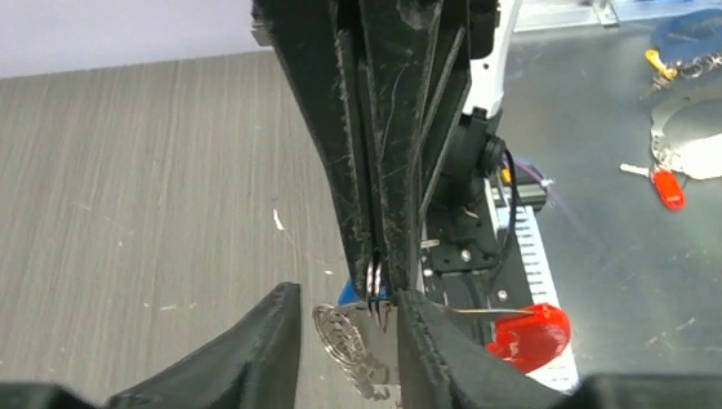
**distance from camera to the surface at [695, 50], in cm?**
71.7

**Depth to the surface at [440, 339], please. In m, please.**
0.102

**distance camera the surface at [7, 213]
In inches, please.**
25.7

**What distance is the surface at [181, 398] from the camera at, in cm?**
7.3

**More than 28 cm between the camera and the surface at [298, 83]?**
no

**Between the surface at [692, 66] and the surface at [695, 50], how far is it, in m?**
0.030

